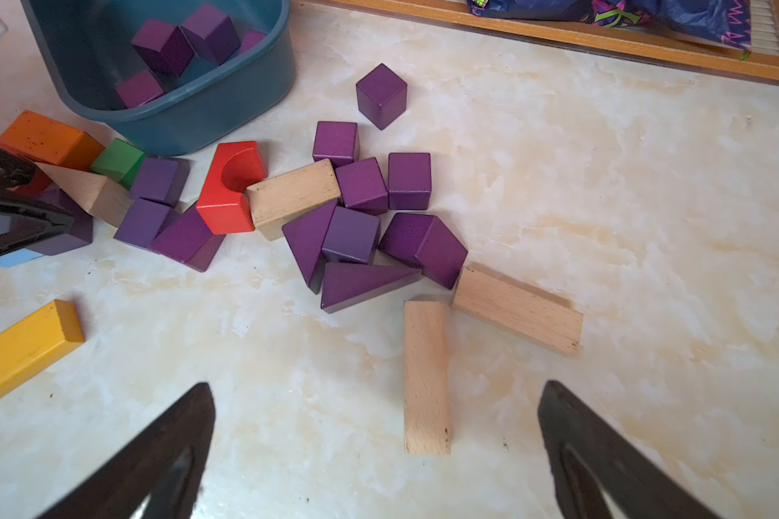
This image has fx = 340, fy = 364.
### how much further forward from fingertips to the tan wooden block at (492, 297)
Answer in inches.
About 4.0 inches.

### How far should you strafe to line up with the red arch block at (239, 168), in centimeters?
Left: 9.8 centimeters.

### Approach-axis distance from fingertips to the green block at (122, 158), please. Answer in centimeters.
About 18.2 centimeters.

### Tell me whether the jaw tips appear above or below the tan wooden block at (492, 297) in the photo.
Below.

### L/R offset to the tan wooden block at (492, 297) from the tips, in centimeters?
Right: 7.3 centimeters.

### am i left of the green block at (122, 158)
No.

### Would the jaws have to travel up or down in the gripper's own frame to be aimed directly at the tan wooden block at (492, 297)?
Down.

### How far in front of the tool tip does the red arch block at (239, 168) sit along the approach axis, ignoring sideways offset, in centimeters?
About 16.7 centimeters.

